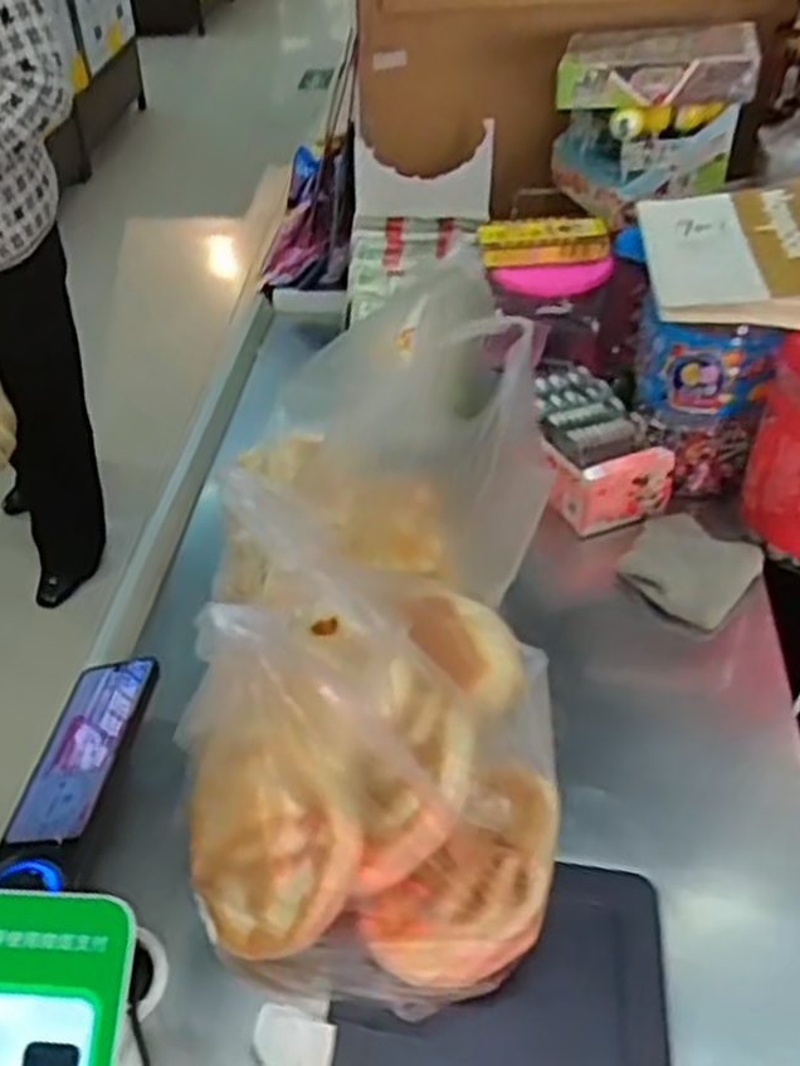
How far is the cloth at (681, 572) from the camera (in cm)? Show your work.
Edge pixels: (641, 528), (742, 598)
Physical size ≈ 10.7 cm
Apparent size = √((742 - 641)² + (598 - 528)²) = 123 px
Focal length ≈ 960 px
Distance = focal length · physical size / apparent size = 960 · 10.7 / 123 = 83.5 cm
